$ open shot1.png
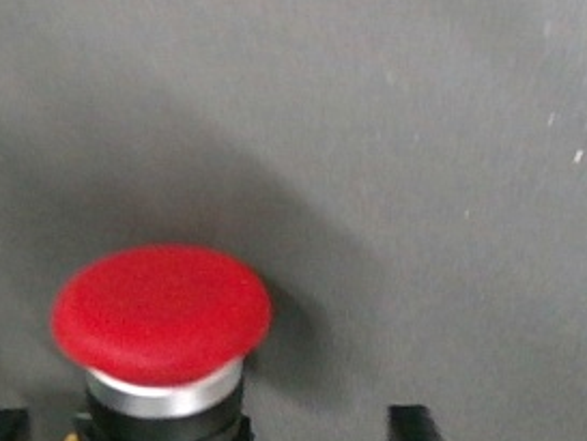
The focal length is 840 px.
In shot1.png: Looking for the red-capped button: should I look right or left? Left
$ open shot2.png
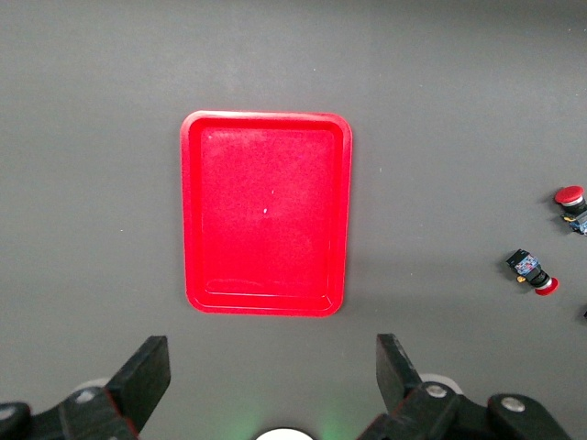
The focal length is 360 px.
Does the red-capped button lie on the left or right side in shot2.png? Right
